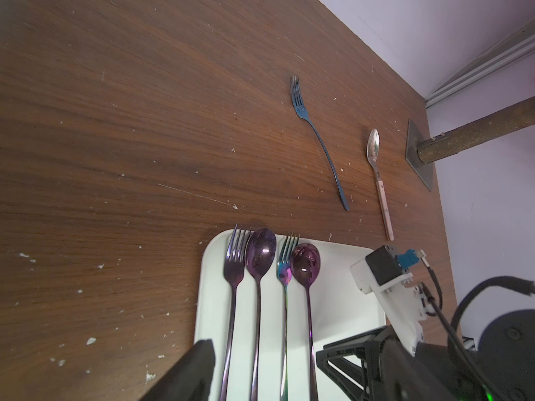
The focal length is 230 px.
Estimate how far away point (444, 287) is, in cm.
62.8
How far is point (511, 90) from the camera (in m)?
0.678
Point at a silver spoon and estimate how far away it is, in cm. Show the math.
Location: (379, 174)
Opposite edges: (370, 132), (385, 229)
Apparent span = √((385 − 370)² + (229 − 132)²) = 98 px
Physical span ≈ 20.9 cm
Depth = focal length × physical span ÷ apparent span = 230 × 20.9 ÷ 98 = 49.1 cm
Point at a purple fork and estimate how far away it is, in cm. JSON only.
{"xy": [233, 274], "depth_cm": 25.7}
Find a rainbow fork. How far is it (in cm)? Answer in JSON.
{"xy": [285, 271], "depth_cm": 30.2}
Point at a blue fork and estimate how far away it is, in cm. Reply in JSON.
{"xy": [299, 106], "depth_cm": 40.1}
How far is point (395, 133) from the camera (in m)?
0.650
